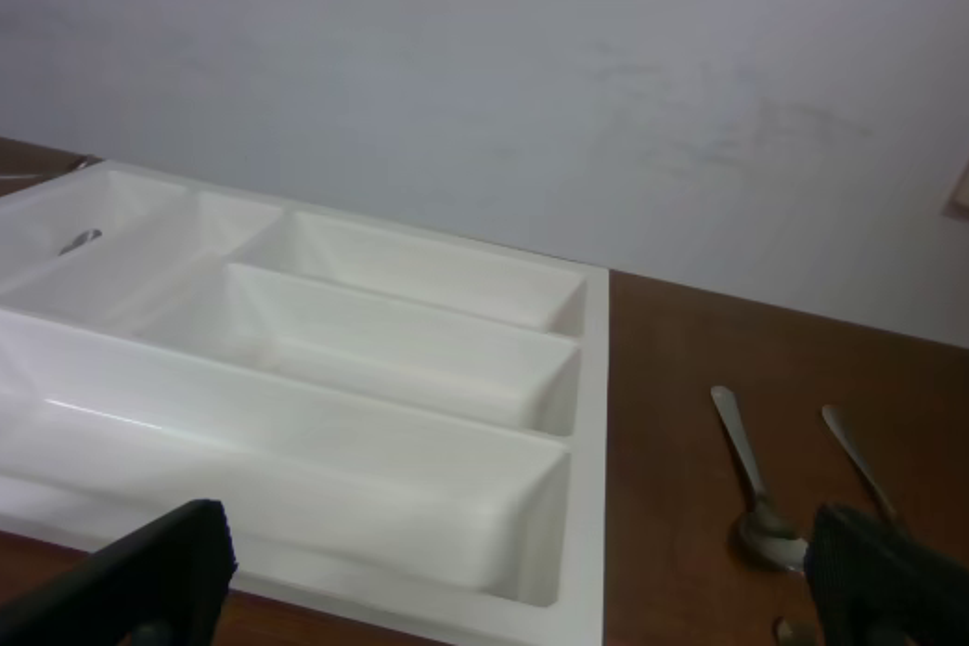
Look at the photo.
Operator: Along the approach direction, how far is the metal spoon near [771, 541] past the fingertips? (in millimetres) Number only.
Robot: 170
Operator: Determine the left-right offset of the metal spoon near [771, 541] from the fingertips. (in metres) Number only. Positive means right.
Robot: +0.138
